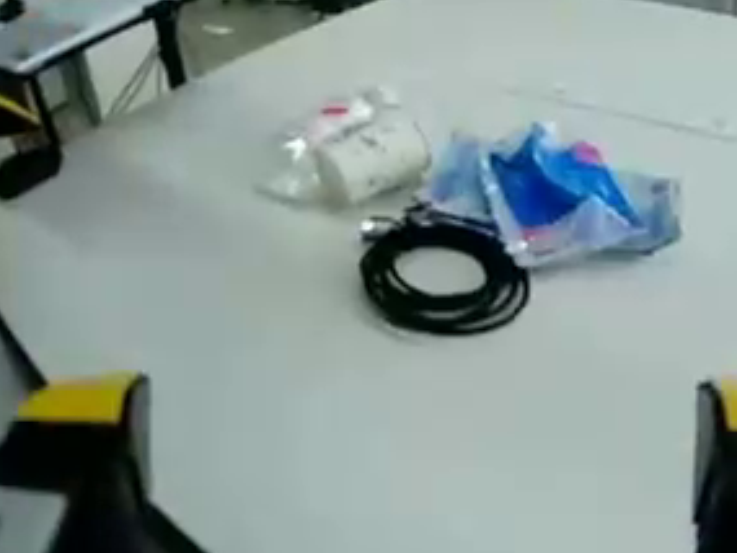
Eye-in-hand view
Seen from the camera, which is farther off, the point at (358, 453) or the point at (143, 200)?
A. the point at (143, 200) B. the point at (358, 453)
A

The point at (477, 37) or the point at (435, 386): which one is farther away from the camera?
A. the point at (435, 386) B. the point at (477, 37)
B

Could you estimate how far the point at (179, 396) is from the camera?
A. 33 cm B. 16 cm
A

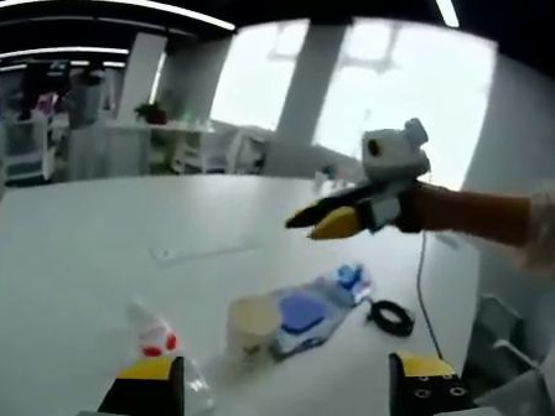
Seen from the camera, which is farther off, the point at (143, 71) or the point at (134, 149)?
A. the point at (143, 71) B. the point at (134, 149)
A

The point at (213, 109) or the point at (144, 136): which one is farther away from the camera?
A. the point at (144, 136) B. the point at (213, 109)
B

Could you estimate how far the point at (321, 126) is from the camera?
A. 149 cm B. 299 cm
B

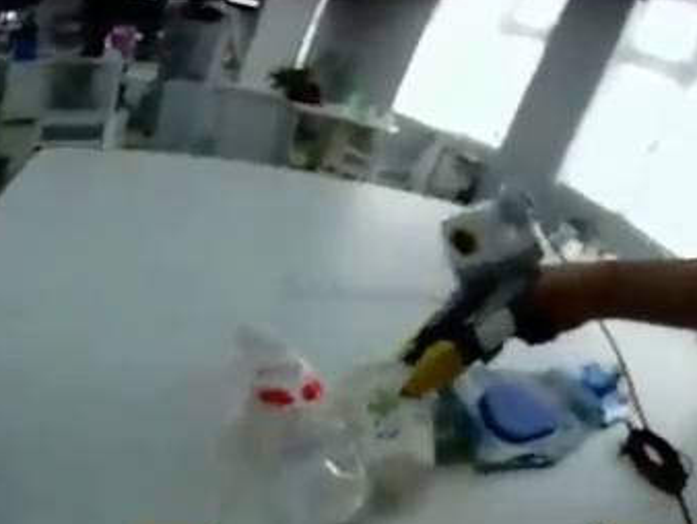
Seen from the camera, which is farther off, the point at (339, 291) or the point at (675, 374)?
A. the point at (675, 374) B. the point at (339, 291)
A

The point at (182, 368) or the point at (320, 304): which one is farther away from the camera?
A. the point at (182, 368) B. the point at (320, 304)
B

Could you estimate how far the point at (81, 254) is from the camera?
A. 91 cm B. 23 cm C. 45 cm D. 11 cm
C

